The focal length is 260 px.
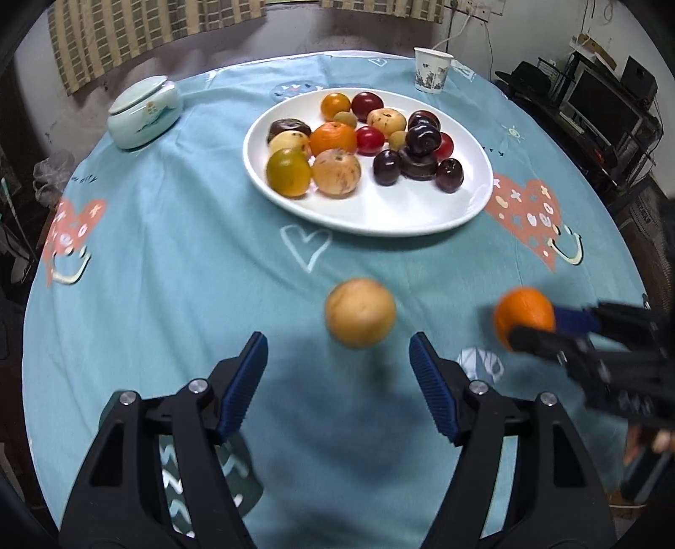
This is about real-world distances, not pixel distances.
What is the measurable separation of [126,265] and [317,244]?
0.605 ft

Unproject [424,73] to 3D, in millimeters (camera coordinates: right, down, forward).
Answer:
(152, -342, 343)

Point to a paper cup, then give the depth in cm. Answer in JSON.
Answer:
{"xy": [430, 70], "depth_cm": 33.1}

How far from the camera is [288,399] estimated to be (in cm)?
14.8

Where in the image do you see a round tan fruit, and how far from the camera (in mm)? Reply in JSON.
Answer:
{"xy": [360, 312], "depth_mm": 151}

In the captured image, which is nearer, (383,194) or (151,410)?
(151,410)

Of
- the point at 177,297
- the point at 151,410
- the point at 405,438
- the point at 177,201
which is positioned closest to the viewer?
the point at 151,410

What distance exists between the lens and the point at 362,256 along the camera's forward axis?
20.0 cm

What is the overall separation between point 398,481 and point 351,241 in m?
0.182

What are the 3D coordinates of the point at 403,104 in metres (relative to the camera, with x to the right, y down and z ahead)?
(0.088, -0.218, 0.289)

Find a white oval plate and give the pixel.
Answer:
(379, 224)

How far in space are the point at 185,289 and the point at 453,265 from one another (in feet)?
0.711

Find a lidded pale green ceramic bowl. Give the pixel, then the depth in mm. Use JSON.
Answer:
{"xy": [144, 114], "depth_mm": 240}

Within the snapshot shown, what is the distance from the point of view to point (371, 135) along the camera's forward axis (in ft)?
0.775

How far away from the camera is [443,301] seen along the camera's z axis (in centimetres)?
18.5

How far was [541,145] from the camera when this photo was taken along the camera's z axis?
30.6 cm

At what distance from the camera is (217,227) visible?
20.6 cm

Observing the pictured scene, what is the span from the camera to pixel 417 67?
0.345 m

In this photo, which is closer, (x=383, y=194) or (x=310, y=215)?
(x=310, y=215)

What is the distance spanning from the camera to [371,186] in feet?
0.753

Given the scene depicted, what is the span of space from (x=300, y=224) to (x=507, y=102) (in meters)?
0.520
